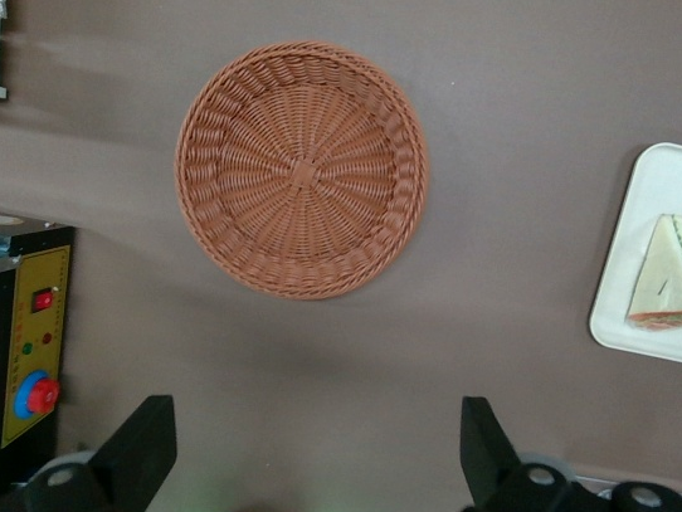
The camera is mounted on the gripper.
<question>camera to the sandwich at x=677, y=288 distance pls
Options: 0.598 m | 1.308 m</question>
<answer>0.598 m</answer>
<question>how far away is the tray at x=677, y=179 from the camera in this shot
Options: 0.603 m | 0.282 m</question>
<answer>0.603 m</answer>
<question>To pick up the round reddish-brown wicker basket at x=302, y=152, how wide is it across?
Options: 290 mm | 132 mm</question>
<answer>290 mm</answer>
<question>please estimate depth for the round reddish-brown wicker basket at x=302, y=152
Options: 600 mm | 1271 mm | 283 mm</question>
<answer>600 mm</answer>
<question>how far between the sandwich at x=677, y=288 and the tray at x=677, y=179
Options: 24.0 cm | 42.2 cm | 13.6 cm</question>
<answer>13.6 cm</answer>
